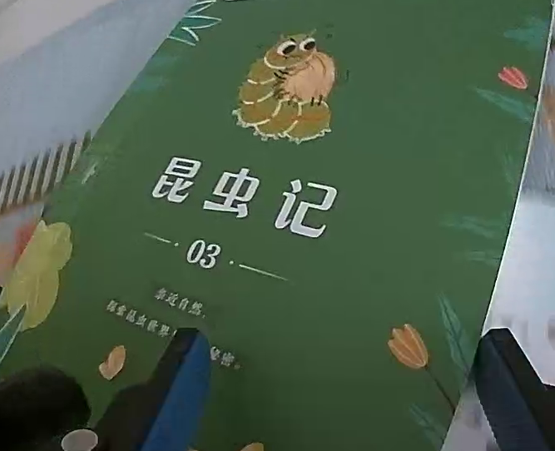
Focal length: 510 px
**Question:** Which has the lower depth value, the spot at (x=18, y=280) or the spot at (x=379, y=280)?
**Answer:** The spot at (x=379, y=280)

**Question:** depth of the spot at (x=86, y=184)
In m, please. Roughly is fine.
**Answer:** 0.19 metres

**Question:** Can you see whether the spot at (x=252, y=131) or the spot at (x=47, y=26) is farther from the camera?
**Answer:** The spot at (x=47, y=26)

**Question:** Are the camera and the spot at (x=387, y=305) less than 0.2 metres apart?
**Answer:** Yes

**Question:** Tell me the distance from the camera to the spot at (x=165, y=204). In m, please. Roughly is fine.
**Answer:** 0.16 metres

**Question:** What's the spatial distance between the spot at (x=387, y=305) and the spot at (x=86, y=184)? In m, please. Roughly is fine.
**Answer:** 0.13 metres

